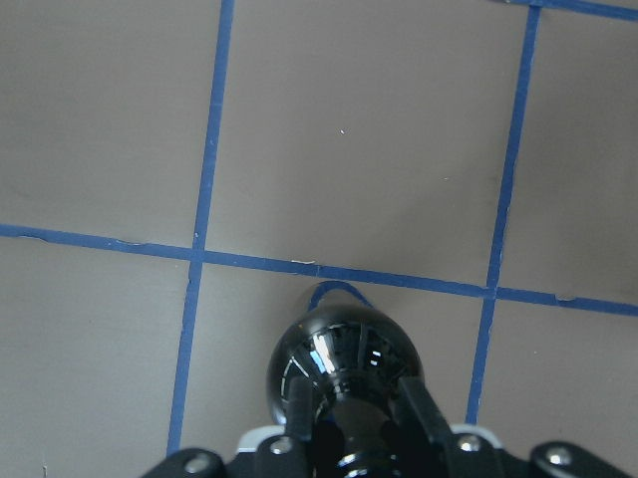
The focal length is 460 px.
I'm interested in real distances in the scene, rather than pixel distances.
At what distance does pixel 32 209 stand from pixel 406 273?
1.001ft

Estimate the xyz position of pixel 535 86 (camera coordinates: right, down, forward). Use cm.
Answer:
(17.2, -12.4, 37.3)

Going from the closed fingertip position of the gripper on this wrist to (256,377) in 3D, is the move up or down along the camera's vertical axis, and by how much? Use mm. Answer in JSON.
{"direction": "down", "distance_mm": 56}

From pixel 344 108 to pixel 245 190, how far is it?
10.3cm

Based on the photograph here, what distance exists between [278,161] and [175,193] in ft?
0.283

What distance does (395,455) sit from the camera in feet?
0.439

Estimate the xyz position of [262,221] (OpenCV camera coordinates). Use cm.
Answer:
(-4.9, -1.4, 37.2)

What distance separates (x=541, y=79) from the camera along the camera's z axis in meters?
0.373

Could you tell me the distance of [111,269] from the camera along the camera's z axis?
1.218 feet

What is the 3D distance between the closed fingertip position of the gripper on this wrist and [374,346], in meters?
0.048

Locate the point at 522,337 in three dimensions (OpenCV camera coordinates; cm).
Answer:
(16.5, 8.2, 38.2)

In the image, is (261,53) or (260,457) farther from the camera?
(261,53)

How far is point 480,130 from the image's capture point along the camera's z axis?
1.226 ft

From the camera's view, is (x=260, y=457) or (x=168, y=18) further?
(x=168, y=18)

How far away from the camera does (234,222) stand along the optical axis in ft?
1.220

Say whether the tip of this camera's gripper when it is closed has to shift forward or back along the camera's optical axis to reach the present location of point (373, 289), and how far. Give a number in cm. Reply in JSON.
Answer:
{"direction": "forward", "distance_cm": 21.6}

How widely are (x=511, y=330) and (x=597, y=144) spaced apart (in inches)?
6.59

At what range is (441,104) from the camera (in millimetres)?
372

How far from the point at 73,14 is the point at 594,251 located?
0.462 m

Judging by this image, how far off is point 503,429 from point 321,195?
0.812ft

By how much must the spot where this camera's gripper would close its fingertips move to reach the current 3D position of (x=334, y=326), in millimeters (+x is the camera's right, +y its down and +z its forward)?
(-7, -18, 53)

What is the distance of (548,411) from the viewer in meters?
0.385

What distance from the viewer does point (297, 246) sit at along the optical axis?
1.227 ft

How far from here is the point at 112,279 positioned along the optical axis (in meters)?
0.372
